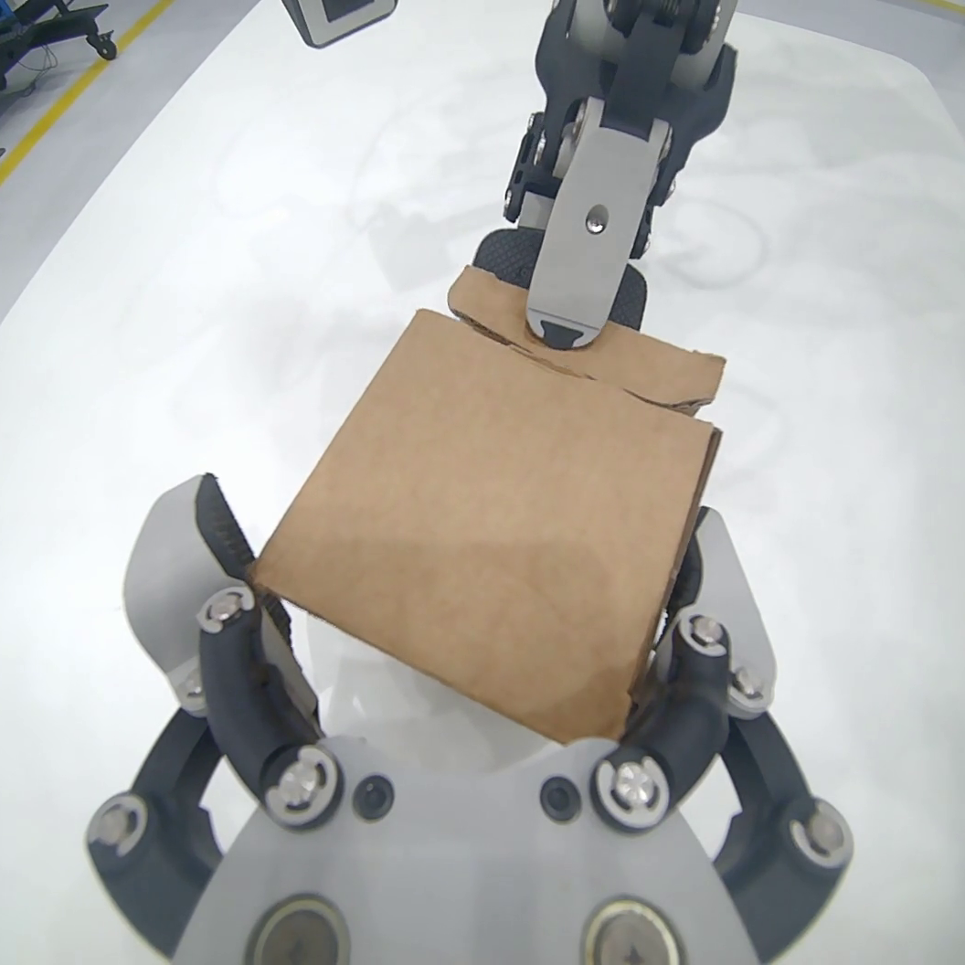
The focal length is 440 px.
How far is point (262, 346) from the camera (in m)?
0.207
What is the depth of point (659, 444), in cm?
11.0
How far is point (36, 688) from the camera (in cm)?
15.0
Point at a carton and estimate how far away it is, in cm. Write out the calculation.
Position in the image: (510, 476)
Edge pixels: (429, 674), (549, 348)
Size in the image = sqrt((549 - 429)^2 + (674 - 348)^2) = 347 px
Actual size ≈ 8.9 cm
Depth = focal length * actual size / size in the image = 440 * 8.9 / 347 = 11.3 cm
